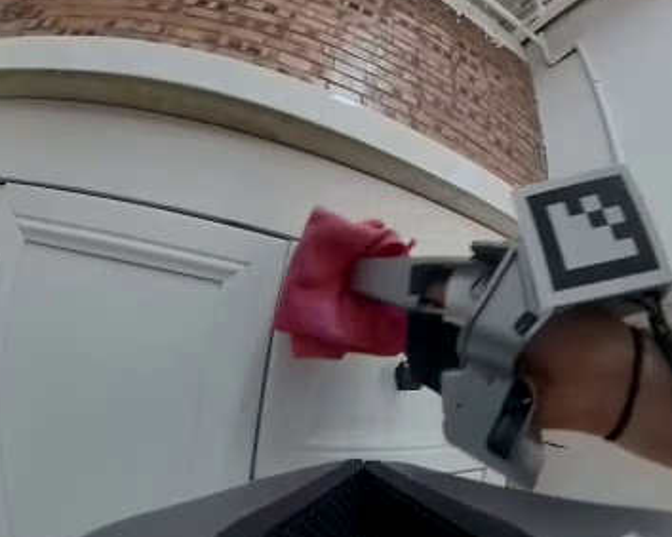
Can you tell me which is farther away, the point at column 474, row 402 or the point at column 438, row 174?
The point at column 438, row 174
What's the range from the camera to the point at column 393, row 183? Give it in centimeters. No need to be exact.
About 32 cm
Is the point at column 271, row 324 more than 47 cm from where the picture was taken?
No
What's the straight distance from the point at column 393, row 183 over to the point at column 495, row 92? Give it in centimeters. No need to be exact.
About 142 cm
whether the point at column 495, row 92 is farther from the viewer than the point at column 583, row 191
Yes
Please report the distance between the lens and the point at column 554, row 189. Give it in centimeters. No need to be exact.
About 12 cm
